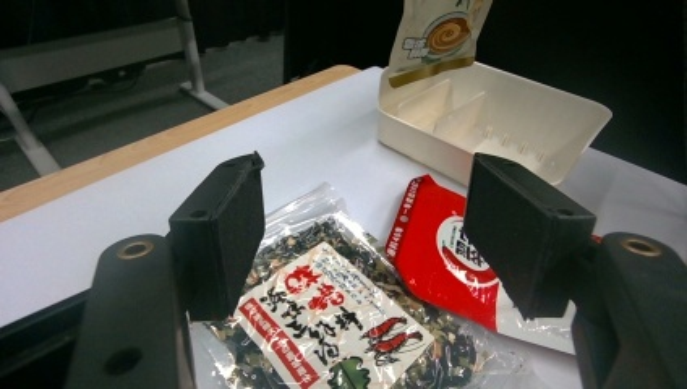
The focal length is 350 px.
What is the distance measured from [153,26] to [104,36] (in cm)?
21.1

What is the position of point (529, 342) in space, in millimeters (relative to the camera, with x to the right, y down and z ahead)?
(142, 113, 267)

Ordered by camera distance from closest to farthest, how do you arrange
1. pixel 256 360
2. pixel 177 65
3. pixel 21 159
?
pixel 256 360 → pixel 21 159 → pixel 177 65

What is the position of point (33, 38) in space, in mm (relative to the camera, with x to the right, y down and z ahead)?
(-1294, -655, 1460)

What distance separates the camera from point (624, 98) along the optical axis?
61.5 centimetres

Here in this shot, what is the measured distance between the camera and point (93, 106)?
5.698ft

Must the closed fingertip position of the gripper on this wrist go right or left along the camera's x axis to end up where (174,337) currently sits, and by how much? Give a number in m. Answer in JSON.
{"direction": "left", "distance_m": 0.030}

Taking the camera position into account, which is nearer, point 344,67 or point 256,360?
point 256,360

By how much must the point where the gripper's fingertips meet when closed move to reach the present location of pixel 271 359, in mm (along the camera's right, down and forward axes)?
(-52, 112, 122)

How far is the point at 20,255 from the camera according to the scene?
29.2 cm

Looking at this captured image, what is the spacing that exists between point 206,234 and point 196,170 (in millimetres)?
351

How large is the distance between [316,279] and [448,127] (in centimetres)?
25.3

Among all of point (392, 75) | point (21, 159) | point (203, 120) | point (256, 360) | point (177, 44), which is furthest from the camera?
point (177, 44)

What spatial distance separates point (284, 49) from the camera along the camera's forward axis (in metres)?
1.541

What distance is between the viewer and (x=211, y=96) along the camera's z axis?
185.5 centimetres

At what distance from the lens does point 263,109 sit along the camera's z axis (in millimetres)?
519

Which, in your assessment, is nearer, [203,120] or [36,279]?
[36,279]

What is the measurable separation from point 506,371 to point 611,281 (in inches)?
8.88

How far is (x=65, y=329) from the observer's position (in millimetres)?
64

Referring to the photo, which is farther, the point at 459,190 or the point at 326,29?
the point at 326,29

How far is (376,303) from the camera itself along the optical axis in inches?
10.63

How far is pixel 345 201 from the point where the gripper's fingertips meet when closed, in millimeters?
268

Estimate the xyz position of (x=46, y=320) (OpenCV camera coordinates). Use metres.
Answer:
(-0.053, 0.022, 0.062)

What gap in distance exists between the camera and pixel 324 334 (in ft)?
0.806

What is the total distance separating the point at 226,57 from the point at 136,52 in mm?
824

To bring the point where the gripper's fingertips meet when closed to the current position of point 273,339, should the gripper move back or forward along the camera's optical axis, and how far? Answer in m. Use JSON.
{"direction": "forward", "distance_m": 0.131}

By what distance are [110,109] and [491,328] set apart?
2010 mm
